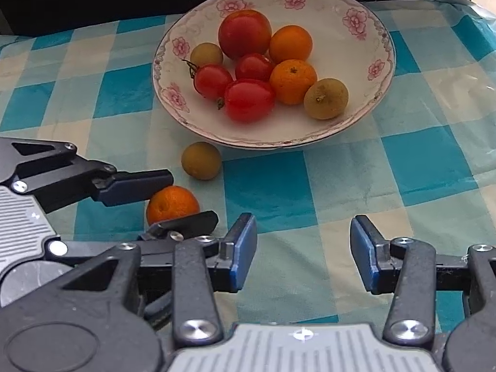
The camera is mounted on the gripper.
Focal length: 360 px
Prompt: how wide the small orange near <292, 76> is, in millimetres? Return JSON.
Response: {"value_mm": 28}

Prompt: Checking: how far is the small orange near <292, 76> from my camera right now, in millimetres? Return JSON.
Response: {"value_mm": 245}

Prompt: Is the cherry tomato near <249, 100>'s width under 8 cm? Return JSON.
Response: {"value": true}

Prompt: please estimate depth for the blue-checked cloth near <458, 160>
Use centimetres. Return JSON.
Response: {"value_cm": 23.7}

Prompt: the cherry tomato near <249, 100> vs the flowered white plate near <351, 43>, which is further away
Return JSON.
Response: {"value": "flowered white plate"}

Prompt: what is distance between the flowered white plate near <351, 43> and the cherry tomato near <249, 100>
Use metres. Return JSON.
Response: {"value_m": 0.107}

